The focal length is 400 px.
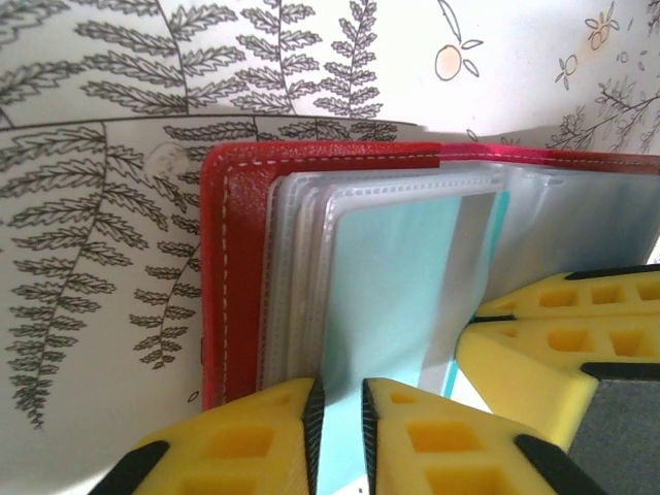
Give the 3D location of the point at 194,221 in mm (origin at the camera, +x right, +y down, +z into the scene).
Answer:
(-26, -5, 76)

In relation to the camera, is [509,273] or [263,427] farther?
[509,273]

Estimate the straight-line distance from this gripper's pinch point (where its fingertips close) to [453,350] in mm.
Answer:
45

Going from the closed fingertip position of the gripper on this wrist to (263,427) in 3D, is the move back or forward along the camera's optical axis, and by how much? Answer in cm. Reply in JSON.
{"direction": "back", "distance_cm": 2.5}

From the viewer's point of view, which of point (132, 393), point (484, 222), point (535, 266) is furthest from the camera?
point (535, 266)

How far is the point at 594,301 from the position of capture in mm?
116

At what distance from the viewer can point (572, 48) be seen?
118 mm

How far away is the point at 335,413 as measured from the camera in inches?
4.01

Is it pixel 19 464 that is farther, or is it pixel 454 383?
pixel 454 383

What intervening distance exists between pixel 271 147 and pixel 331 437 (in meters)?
0.077

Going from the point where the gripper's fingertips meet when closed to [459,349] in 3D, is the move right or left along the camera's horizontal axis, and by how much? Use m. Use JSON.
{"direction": "right", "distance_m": 0.036}

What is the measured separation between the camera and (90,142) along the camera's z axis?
6.2 centimetres

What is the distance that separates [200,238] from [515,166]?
86 millimetres

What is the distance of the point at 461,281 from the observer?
11.0 cm

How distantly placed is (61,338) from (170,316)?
1.9cm

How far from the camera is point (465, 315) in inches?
4.65

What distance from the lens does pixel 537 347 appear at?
100mm

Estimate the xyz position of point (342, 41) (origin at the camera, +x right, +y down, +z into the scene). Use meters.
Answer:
(0.002, -0.041, 0.079)

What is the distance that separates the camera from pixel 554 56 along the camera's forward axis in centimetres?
11.4

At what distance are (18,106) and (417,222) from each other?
7.4cm

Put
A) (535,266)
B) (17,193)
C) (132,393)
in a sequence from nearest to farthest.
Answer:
(17,193) < (132,393) < (535,266)

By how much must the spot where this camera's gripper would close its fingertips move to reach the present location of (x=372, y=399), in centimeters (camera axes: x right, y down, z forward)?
(0.6, -0.5, -1.7)

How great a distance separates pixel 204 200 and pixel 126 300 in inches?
0.98

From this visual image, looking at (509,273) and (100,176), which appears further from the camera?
(509,273)

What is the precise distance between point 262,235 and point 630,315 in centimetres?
9.4

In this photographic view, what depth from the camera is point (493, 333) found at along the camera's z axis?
110 mm

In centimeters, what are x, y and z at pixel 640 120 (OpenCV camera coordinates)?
(12.0, -5.0, 15.6)
